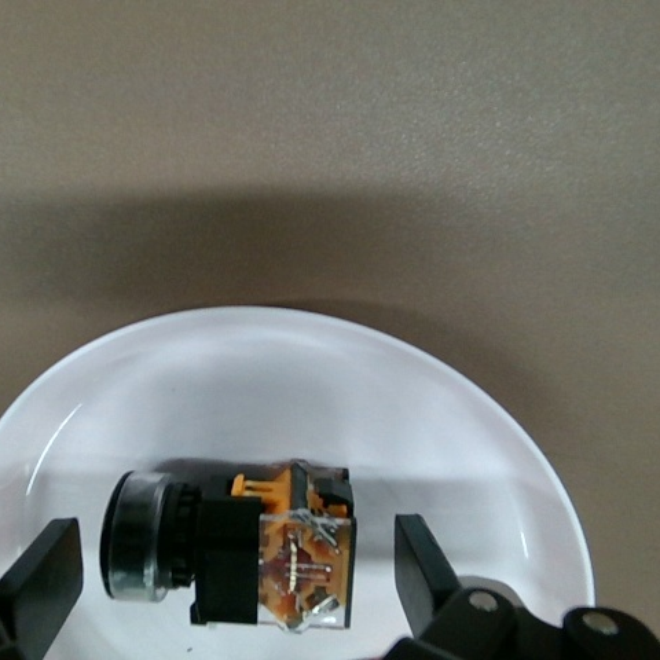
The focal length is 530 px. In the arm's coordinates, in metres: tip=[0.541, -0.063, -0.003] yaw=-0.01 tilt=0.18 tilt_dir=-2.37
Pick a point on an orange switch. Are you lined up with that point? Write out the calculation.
Orange switch: pixel (242, 557)
Spot straight below the gripper: (237, 525)
Gap right in the image ≈ 0.005 m
Gap up in the image ≈ 0.003 m
Image right, in the arm's axes = (cos(yaw), sin(yaw)) = (cos(-0.01), sin(-0.01)) = (1.000, -0.010)
Image up, in the arm's axes = (-sin(yaw), cos(yaw)) = (0.010, 1.000)
Move = gap right * image right + gap up * image up = 0.005 * (1.000, -0.010) + 0.003 * (0.010, 1.000) = (0.005, 0.003) m
New position = tip + move = (0.541, -0.063) + (0.005, 0.003) = (0.546, -0.060) m
Length of the move = sqrt(0.005^2 + 0.003^2) = 0.006 m
Lined up (within 0.02 m)? 0.006 < 0.02, so yes
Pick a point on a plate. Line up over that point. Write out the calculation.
Plate: pixel (270, 371)
Spot straight below the gripper: (237, 525)
Gap right in the image ≈ 0.010 m
Gap up in the image ≈ 0.049 m
Image right, in the arm's axes = (cos(yaw), sin(yaw)) = (cos(-0.01), sin(-0.01)) = (1.000, -0.010)
Image up, in the arm's axes = (-sin(yaw), cos(yaw)) = (0.010, 1.000)
Move = gap right * image right + gap up * image up = 0.010 * (1.000, -0.010) + 0.049 * (0.010, 1.000) = (0.010, 0.049) m
New position = tip + move = (0.541, -0.063) + (0.010, 0.049) = (0.551, -0.014) m
Length of the move = sqrt(0.010^2 + 0.049^2) = 0.050 m
Lined up before moving (within 0.02 m)? 0.050 >= 0.02, so no
